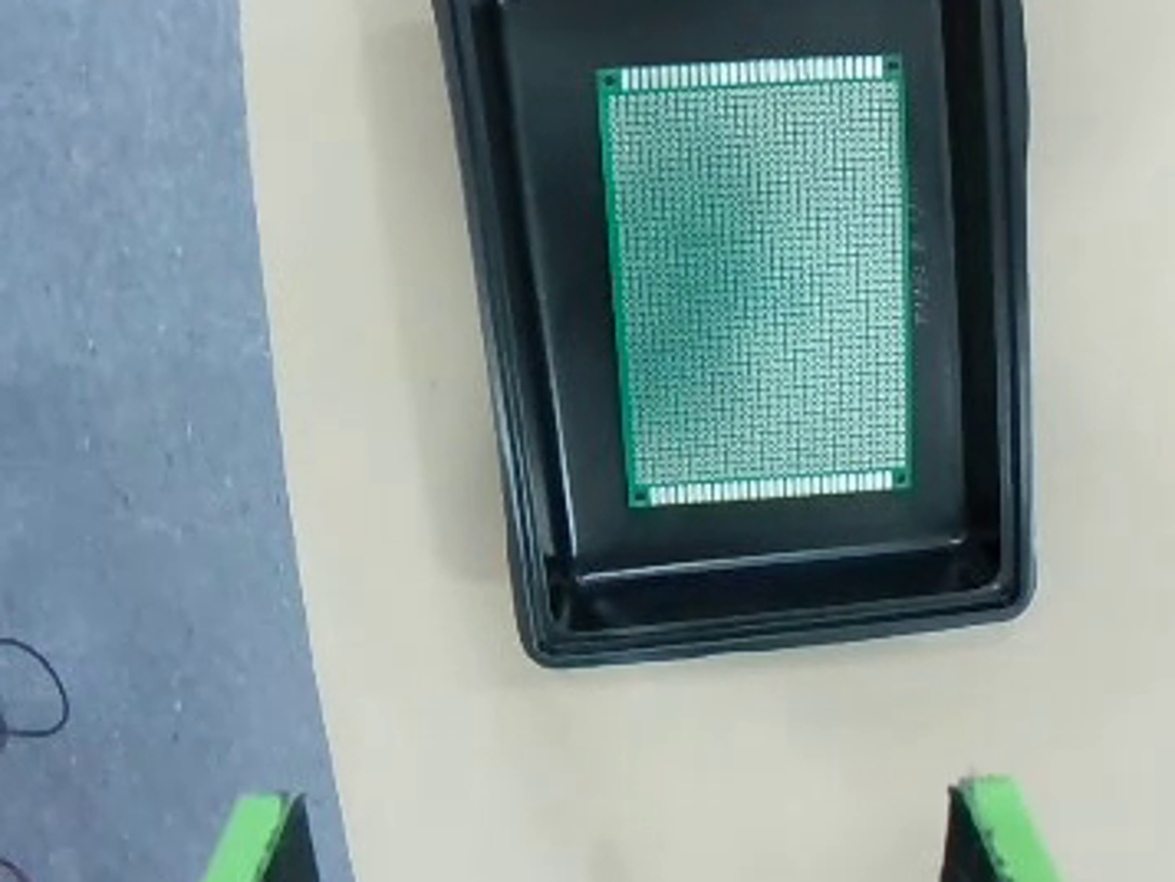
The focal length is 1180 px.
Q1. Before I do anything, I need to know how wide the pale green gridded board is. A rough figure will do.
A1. It's about 8 centimeters across.

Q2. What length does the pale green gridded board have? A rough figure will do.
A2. around 12 centimeters

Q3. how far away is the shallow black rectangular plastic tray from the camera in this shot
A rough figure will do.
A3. Roughly 29 centimeters from the viewpoint.

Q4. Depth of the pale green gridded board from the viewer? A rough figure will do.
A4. Maybe 30 centimeters.

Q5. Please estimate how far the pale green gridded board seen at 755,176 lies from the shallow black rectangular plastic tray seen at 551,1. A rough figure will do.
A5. My estimate is 7 centimeters.

